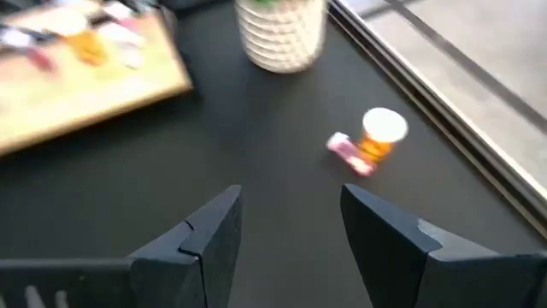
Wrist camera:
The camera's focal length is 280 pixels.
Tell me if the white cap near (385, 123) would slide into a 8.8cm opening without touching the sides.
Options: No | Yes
Yes
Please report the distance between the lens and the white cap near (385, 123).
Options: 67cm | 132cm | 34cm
34cm
